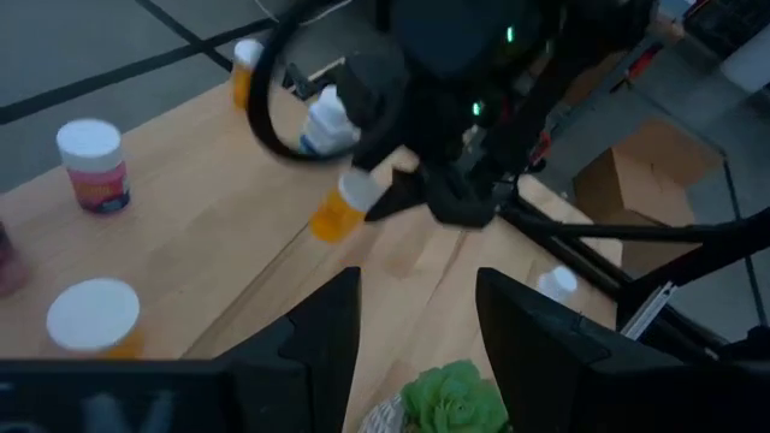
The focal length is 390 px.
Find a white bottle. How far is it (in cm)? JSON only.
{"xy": [557, 282], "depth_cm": 59.1}
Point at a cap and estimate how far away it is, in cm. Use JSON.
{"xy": [92, 319], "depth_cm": 22.7}
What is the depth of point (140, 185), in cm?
35.6
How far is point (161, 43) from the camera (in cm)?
183.5
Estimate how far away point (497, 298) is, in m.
0.089
